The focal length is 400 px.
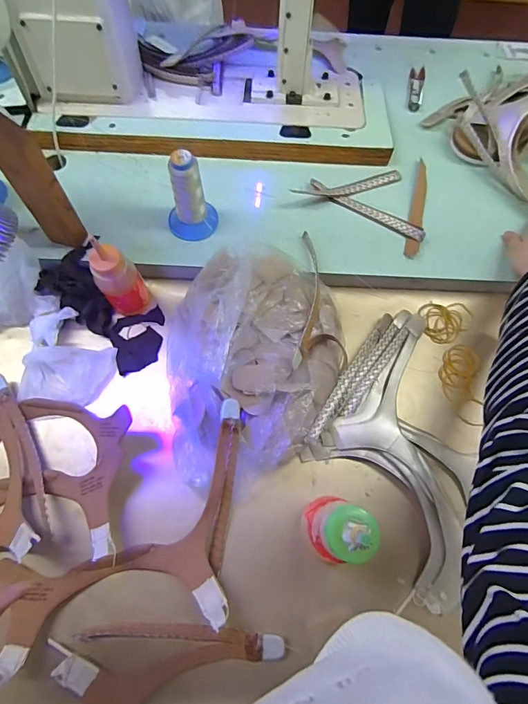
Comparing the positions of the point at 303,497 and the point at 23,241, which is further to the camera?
the point at 23,241

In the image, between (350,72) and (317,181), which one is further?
(350,72)

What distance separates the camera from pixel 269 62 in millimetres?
663

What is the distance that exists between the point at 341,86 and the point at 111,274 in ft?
1.630

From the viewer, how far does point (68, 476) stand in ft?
1.450

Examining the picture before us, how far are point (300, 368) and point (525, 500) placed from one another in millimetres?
264

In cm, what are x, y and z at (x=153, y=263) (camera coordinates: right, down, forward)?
(-15.0, -12.1, 53.9)

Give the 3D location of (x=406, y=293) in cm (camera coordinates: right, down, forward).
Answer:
(20.0, -8.2, 55.5)

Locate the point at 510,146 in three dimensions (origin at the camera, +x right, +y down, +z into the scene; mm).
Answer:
(350, -291, 562)

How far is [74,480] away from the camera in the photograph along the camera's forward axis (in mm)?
438

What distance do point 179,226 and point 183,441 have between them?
0.297 meters

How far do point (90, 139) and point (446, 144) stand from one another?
54.5 centimetres

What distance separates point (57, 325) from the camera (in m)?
0.499

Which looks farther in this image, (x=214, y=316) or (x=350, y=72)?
(x=350, y=72)

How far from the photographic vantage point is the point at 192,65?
0.650 metres

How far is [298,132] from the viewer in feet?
1.954

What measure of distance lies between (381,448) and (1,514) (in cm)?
42.8

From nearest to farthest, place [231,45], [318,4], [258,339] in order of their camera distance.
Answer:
[258,339] < [231,45] < [318,4]

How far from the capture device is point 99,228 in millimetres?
548

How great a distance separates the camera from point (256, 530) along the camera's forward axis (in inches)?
17.49

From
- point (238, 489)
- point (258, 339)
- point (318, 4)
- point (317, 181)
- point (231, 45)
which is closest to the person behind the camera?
point (238, 489)

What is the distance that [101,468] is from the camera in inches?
17.14

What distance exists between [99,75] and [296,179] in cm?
31.4
